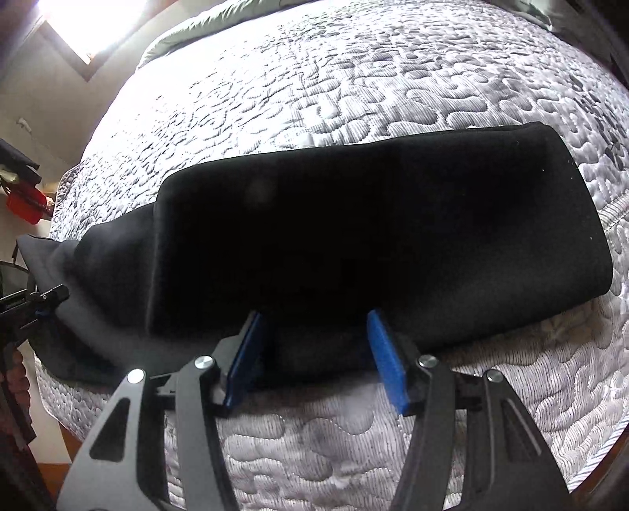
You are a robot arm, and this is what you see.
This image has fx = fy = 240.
How far is the surface at column 306, row 188 from where the picture was taken in inches? Number only.
4.6
Give me the depth of the surface at column 273, row 422. Use inches. Number only.
4.3
Estimate the distance from the camera to the surface at column 307, row 324. Use inches. Number only.
4.5
Can you estimate how far the surface at column 307, row 324 is from the surface at column 344, row 177 in inches? Number only.
3.0
distance camera the surface at column 153, row 359
Use inches. Number only.
5.0
Give me the depth of the surface at column 344, row 177. Use inches. Number only.
4.6
Depth to the surface at column 315, row 308, please. Use inches. Number only.
4.5
How far away does the surface at column 485, row 249 sit from the point where this was shot in inches? Number only.
3.7
